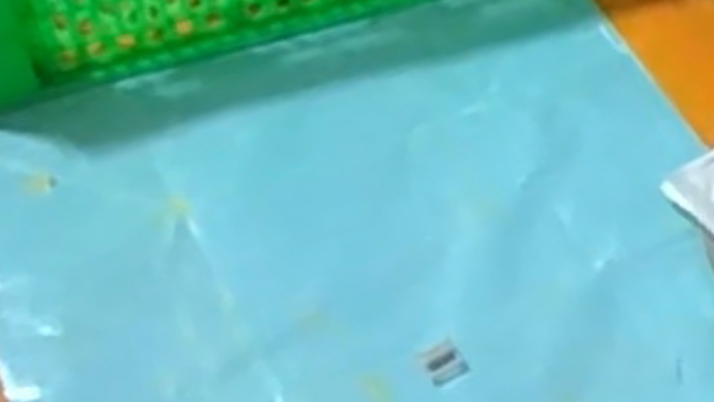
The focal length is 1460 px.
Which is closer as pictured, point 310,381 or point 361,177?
point 310,381

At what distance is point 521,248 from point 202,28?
14.6 cm

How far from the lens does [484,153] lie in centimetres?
49.8

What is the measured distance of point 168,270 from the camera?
0.466 meters

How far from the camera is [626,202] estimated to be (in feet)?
1.585

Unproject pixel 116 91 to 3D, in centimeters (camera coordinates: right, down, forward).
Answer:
(-8.5, -3.9, 51.9)

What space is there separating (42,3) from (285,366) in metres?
0.150

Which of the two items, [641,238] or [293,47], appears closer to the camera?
[641,238]

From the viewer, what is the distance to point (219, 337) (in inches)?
17.82

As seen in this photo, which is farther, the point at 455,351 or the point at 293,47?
the point at 293,47

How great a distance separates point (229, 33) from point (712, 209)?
0.607ft

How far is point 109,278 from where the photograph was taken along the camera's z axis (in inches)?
18.21

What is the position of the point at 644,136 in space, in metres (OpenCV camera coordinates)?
(0.100, -0.023, 0.501)

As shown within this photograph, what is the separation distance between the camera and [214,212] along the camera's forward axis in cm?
47.8

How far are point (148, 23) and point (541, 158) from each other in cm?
14.8

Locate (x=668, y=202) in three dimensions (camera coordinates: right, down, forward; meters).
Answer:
(0.104, 0.000, 0.481)

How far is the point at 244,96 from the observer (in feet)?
1.685

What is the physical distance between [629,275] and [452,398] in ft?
0.247

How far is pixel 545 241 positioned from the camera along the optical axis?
0.476m

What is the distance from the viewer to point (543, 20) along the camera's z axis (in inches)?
21.43

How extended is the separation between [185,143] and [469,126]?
98 mm
